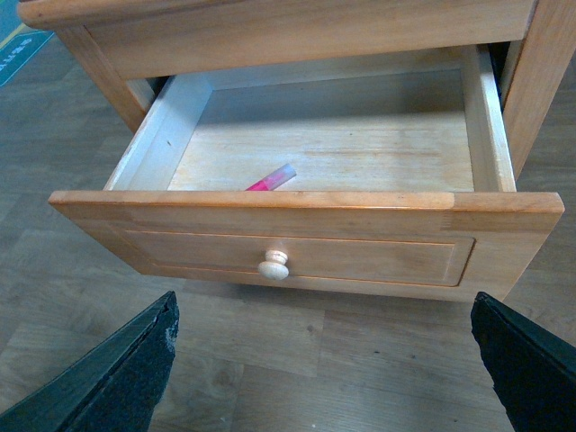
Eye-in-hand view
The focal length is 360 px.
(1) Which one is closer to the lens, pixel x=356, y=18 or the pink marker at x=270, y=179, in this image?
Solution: Pixel x=356, y=18.
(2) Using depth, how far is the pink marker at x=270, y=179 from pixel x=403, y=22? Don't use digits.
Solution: Nineteen centimetres.
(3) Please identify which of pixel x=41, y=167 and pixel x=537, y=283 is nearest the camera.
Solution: Pixel x=537, y=283.
